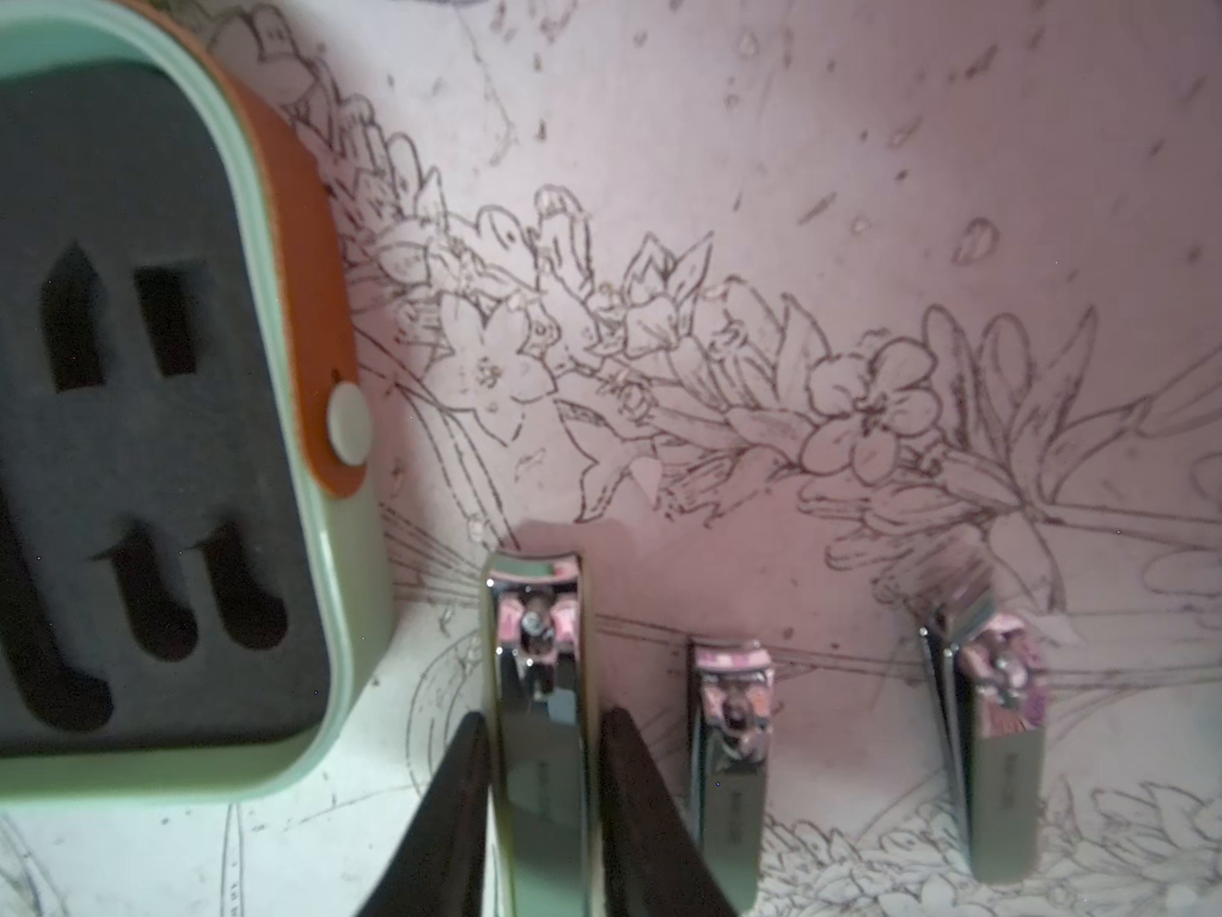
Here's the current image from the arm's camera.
Suppose someone at the camera is told the grey metal nail clipper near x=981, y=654 is rightward of the black foam. Were they told the truth?
Yes.
When shrinking the frame from the right edge only, which survives the crop longest, the black foam or the grey metal nail clipper?
The black foam.
